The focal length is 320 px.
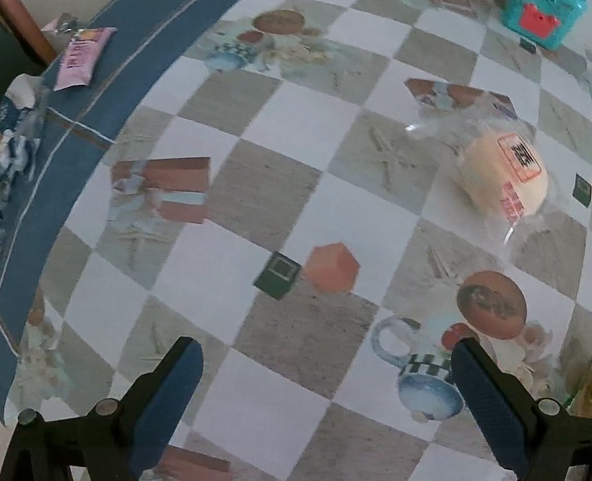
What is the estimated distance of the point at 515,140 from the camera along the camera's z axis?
14.8cm

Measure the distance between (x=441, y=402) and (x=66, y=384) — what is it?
270 mm

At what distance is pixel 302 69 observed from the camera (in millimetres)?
230

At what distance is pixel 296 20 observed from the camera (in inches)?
9.86

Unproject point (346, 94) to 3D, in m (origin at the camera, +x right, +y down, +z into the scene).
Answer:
(0.036, -0.109, 0.218)

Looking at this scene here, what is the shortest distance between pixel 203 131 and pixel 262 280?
122 millimetres

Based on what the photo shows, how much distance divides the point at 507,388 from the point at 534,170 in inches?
5.37

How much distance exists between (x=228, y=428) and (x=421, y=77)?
0.29 meters

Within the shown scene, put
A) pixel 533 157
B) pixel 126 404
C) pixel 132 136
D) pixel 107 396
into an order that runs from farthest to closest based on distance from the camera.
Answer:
1. pixel 132 136
2. pixel 107 396
3. pixel 533 157
4. pixel 126 404

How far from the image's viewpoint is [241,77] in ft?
0.77

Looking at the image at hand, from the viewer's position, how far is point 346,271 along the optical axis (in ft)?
0.60

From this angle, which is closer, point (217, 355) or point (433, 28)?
point (217, 355)

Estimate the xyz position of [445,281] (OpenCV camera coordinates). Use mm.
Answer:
(88, 24, 173)

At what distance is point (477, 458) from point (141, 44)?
0.47 meters

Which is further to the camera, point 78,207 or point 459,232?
point 78,207

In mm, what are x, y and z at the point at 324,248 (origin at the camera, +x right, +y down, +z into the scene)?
(17, 5, 188)

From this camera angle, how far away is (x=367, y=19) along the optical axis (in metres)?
0.24

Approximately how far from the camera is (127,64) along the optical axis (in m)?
0.27

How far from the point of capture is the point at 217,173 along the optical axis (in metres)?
0.21

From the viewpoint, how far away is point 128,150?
0.754 ft

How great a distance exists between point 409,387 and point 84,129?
1.132 ft

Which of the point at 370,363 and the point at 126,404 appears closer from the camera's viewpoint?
the point at 126,404

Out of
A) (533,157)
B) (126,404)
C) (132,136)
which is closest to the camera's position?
(126,404)
